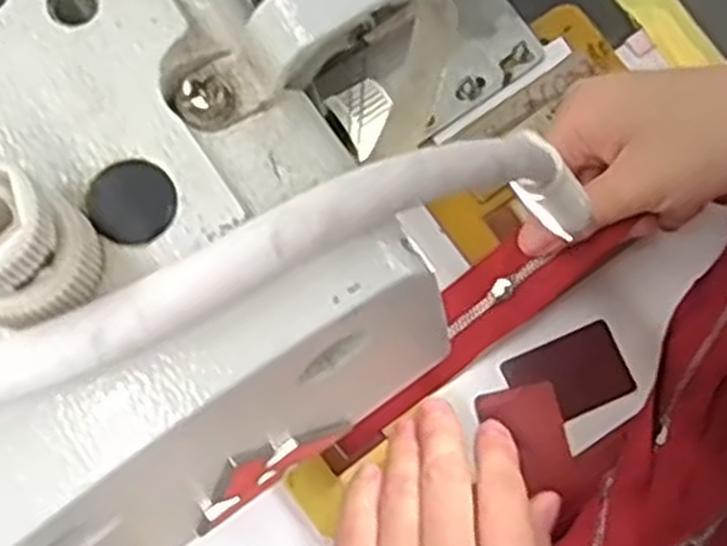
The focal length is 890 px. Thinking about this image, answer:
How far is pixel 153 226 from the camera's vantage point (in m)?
0.133

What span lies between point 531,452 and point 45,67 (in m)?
0.287

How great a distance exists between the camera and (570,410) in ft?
1.248

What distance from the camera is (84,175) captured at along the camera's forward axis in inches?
5.29

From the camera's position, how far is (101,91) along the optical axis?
138mm

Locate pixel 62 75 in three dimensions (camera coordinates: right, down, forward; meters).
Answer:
(-0.044, -0.029, 0.138)

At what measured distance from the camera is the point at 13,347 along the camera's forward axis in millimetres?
117

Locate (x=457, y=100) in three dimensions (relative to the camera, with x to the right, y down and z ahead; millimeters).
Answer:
(43, -76, 407)

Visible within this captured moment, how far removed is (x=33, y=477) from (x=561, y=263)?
10.29 inches

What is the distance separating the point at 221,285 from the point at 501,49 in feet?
1.042

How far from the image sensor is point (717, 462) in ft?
1.096

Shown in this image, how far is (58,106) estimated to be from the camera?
137mm

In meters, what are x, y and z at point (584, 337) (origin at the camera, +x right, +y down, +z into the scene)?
(0.100, 0.029, 0.392)

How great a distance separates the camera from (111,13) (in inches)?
5.51

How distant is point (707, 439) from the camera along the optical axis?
0.337 m

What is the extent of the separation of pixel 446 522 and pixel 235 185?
181 millimetres
